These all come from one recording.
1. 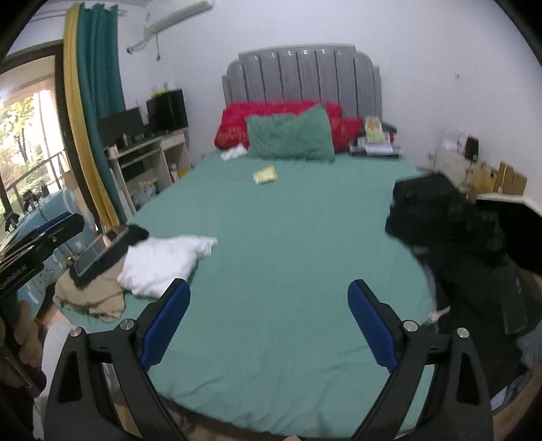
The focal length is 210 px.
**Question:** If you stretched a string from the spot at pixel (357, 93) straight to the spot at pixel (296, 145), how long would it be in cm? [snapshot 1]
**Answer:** 96 centimeters

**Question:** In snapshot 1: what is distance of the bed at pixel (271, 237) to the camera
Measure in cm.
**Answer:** 64 centimeters

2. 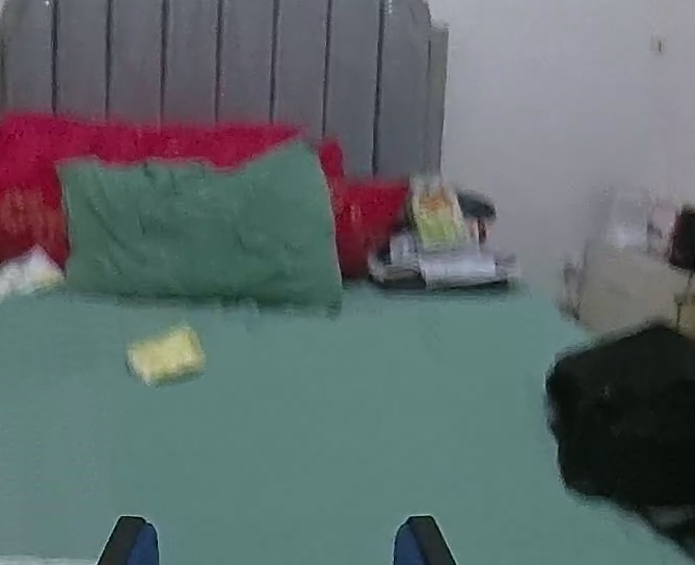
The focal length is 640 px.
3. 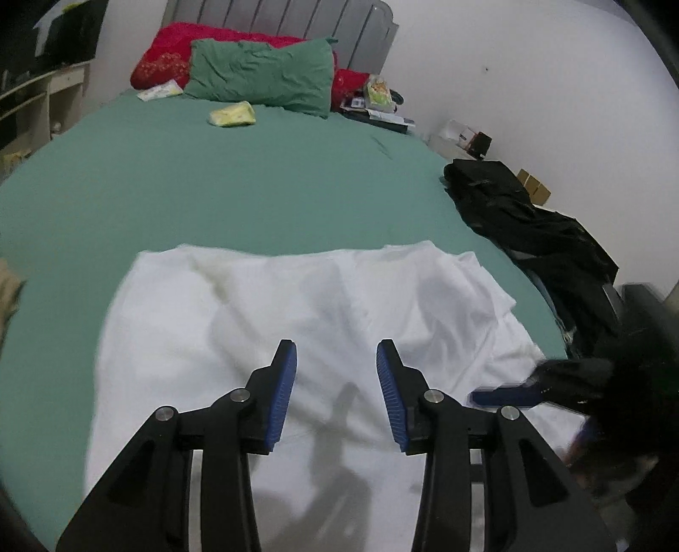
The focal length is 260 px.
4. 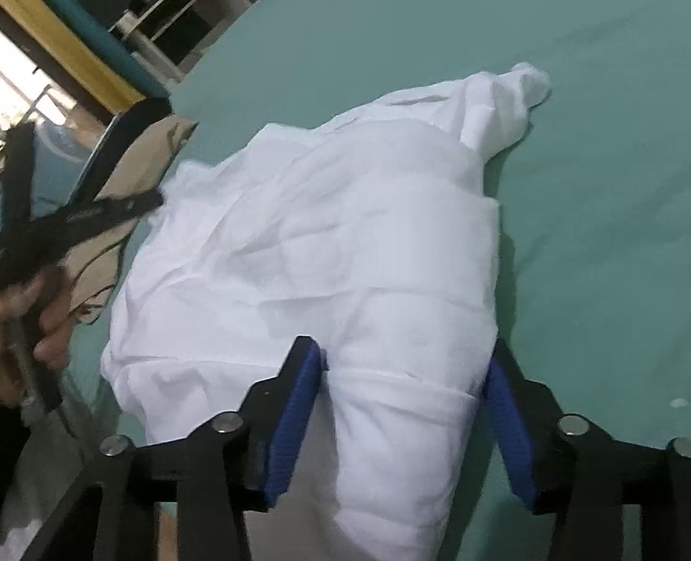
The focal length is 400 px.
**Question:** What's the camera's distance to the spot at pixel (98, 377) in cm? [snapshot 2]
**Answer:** 93 centimeters

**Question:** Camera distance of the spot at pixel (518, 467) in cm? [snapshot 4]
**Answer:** 7 centimeters

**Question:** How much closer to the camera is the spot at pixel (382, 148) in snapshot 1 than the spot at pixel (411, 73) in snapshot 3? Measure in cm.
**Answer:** 30 centimeters

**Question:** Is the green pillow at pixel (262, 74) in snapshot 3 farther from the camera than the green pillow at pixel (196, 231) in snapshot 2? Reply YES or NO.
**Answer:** NO

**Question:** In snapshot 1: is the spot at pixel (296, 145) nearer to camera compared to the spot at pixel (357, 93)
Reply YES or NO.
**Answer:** YES

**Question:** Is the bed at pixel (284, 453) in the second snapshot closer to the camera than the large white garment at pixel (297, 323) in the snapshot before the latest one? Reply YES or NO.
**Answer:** NO

